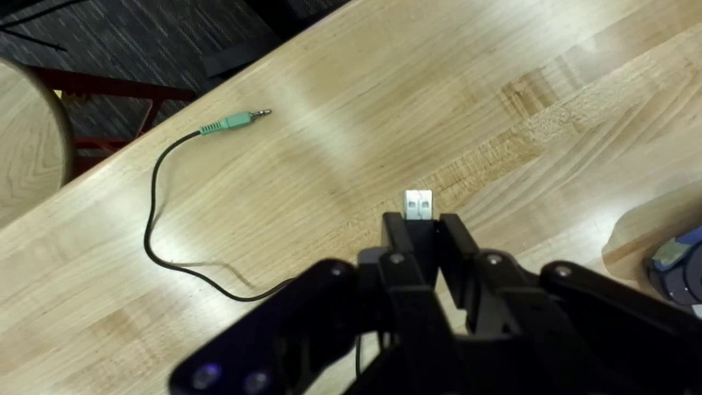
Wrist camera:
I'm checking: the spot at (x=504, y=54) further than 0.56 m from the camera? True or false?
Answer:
False.
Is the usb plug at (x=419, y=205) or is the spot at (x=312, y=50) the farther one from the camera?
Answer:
The spot at (x=312, y=50).
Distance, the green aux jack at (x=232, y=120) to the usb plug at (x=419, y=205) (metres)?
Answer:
0.169 m.
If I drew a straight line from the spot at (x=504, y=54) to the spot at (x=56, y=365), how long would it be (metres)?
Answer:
0.414 m.
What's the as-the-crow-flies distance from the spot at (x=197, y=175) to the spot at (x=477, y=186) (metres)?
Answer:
0.202 m.
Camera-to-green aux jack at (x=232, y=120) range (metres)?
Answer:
0.283 m.
